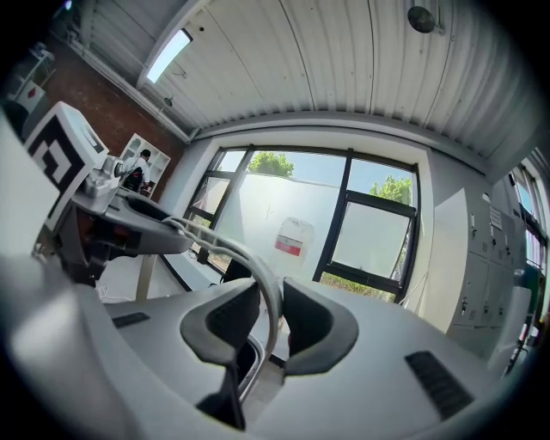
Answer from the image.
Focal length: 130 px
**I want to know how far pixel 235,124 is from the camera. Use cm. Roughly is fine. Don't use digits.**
Two hundred one centimetres.

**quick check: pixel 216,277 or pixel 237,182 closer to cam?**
Pixel 216,277.

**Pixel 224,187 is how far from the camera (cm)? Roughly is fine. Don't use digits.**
Two hundred twenty-four centimetres.

